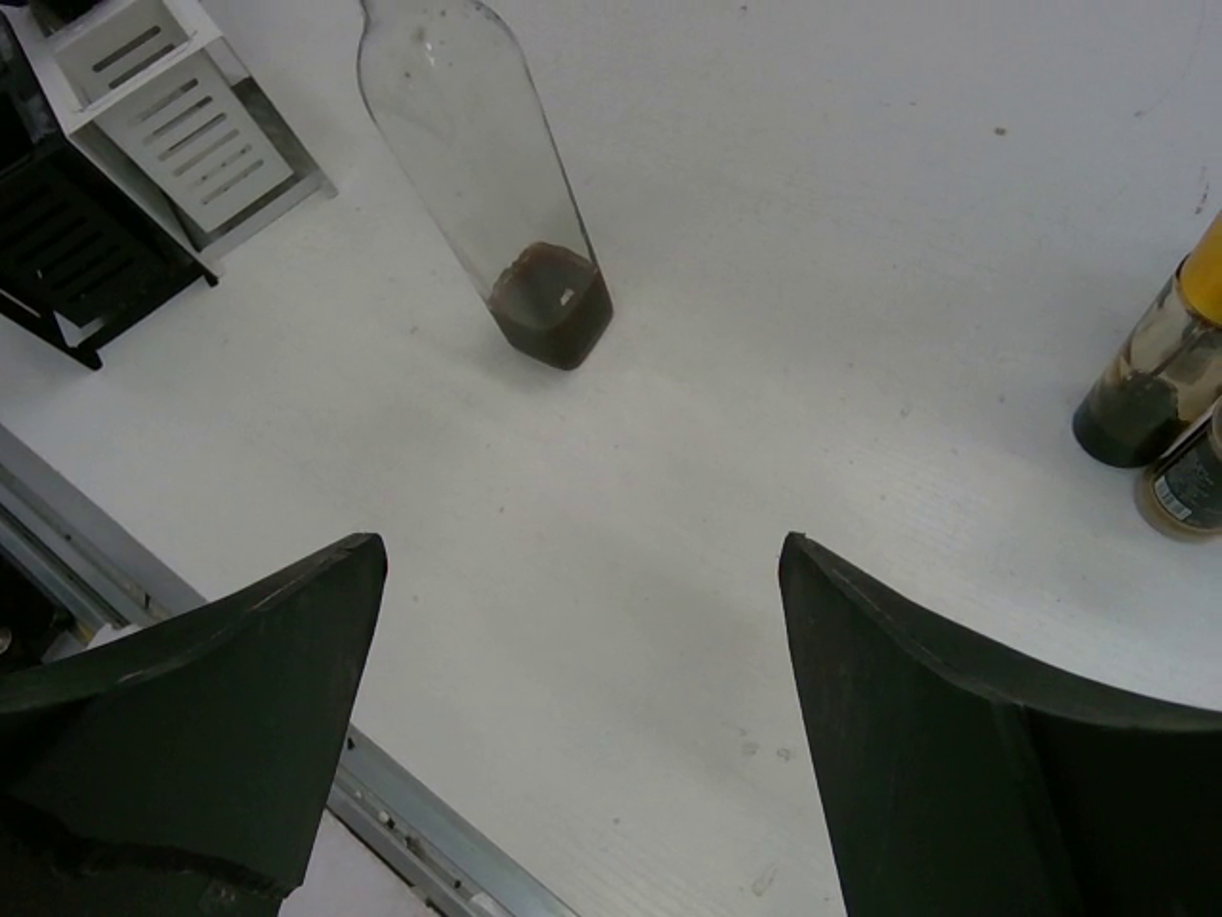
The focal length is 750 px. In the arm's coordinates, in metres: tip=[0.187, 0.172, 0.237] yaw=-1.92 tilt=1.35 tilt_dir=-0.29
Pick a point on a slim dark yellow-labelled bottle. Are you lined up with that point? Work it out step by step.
Slim dark yellow-labelled bottle: at (1159, 383)
Spot straight below the gripper: (707, 714)
Offset right in the picture ≈ 0.194 m
Offset up in the picture ≈ 0.111 m
Picture right, in the arm's axes = (cos(yaw), sin(yaw)) = (cos(-1.92), sin(-1.92)) = (-0.342, -0.940)
Picture up, in the arm's axes = (-sin(yaw), cos(yaw)) = (0.940, -0.342)
Move = offset right · picture right + offset up · picture up = 0.194 · (-0.342, -0.940) + 0.111 · (0.940, -0.342) = (0.038, -0.220) m
New position = tip + move = (0.187, 0.172) + (0.038, -0.220) = (0.225, -0.048) m
Distance to move = √(0.038² + (-0.220)²) = 0.223 m
Lined up (within 0.02 m)? 0.223 ≥ 0.02, so no
